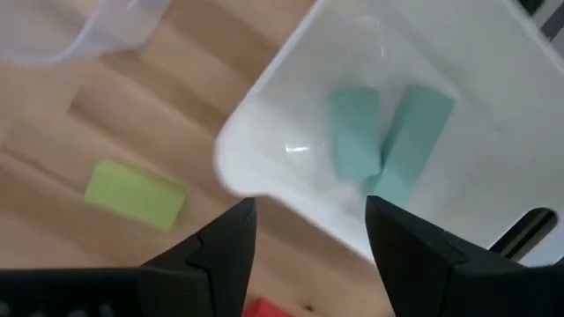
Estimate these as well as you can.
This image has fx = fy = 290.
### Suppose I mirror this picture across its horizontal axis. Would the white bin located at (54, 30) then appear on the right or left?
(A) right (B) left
(B)

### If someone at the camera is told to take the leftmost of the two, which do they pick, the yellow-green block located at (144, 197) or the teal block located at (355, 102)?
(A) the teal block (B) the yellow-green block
(B)

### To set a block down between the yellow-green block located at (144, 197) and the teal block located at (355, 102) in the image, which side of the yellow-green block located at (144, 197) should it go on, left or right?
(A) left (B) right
(B)

